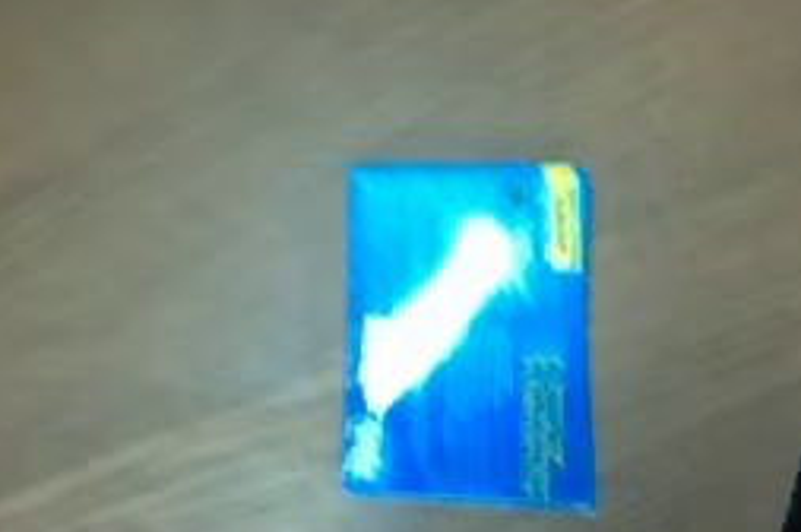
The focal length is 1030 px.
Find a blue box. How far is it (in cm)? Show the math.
Pixel: (470, 229)
Endpoints: (470, 163), (470, 501)
Apparent size = 501 - 163 = 338 px
True size: about 11.4 cm
Depth = focal length * true size / apparent size = 1030 * 11.4 / 338 = 34.7 cm
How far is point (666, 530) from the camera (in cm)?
34.8
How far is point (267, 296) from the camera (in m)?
0.394
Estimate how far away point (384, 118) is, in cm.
40.5
